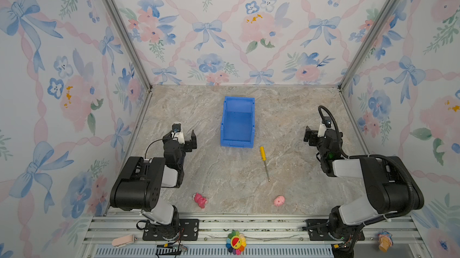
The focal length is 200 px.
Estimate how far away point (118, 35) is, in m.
0.954
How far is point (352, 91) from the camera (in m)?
1.174
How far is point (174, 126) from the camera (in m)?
0.799
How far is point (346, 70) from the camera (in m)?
1.167
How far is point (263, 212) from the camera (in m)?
0.799
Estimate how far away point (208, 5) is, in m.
0.902
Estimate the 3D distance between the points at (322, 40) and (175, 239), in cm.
109.0
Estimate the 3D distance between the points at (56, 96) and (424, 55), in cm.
122.4
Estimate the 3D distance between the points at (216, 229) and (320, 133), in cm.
56.1
